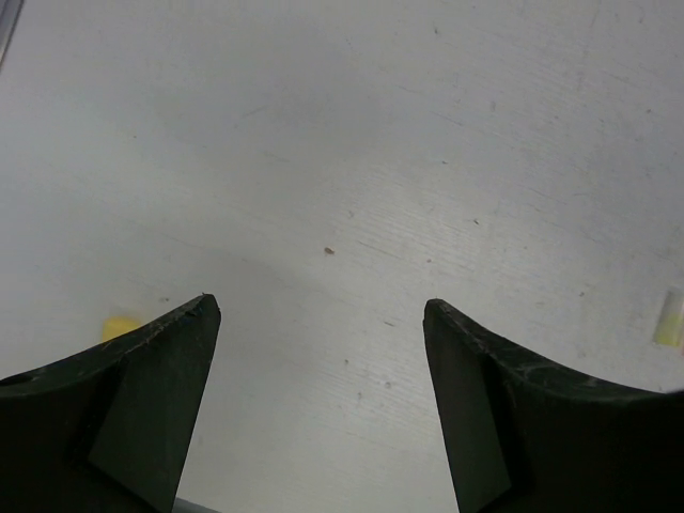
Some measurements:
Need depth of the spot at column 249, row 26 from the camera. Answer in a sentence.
The camera's distance to the spot at column 249, row 26 comes out to 28.2 cm.
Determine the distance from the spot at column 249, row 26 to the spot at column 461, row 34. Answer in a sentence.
The spot at column 249, row 26 and the spot at column 461, row 34 sit about 14.5 cm from each other.
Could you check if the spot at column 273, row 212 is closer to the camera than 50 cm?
yes
